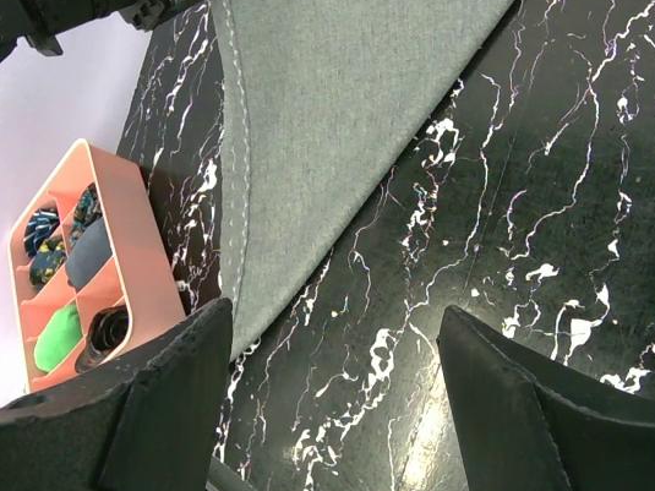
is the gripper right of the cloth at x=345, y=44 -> no
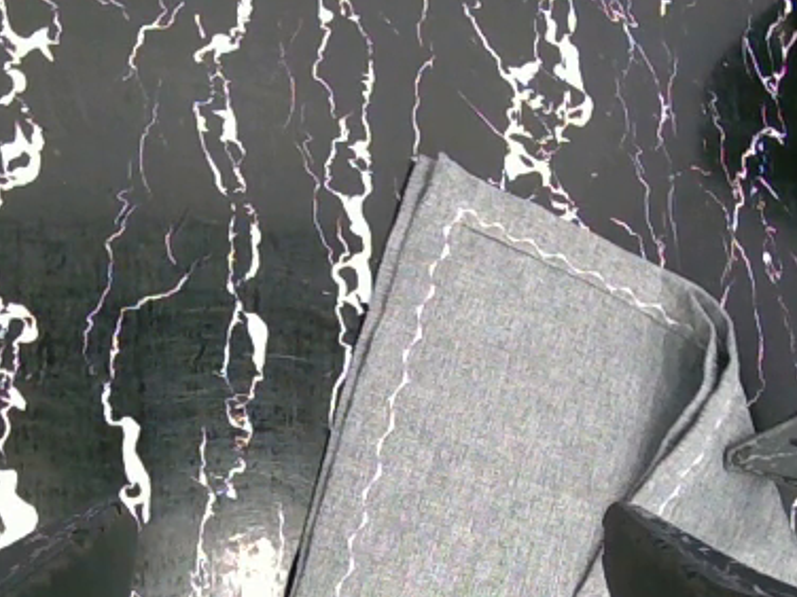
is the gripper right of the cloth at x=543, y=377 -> no
